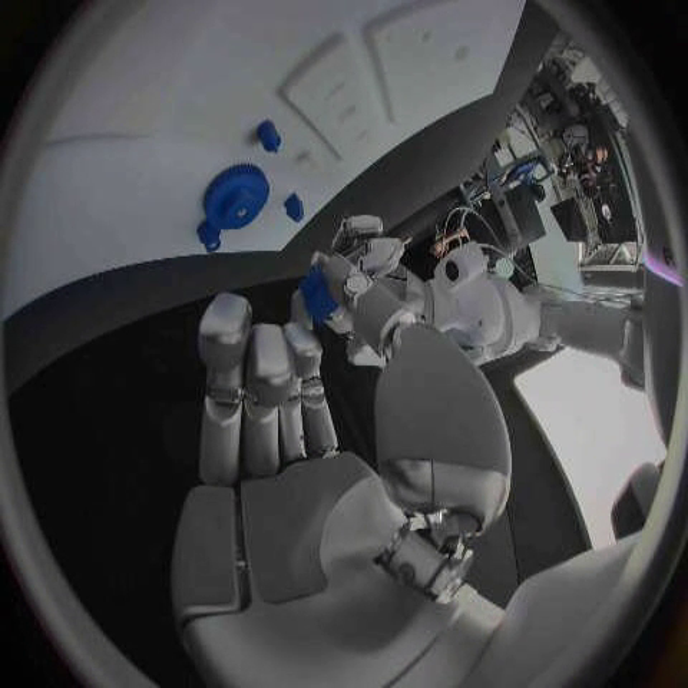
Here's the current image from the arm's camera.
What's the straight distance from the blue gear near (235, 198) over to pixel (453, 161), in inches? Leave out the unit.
17.2
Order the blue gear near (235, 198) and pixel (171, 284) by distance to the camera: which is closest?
blue gear near (235, 198)
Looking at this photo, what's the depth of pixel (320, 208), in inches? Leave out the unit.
10.4
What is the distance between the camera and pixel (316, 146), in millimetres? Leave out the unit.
149
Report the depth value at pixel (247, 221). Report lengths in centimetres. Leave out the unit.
15.9
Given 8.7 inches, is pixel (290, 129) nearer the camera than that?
yes
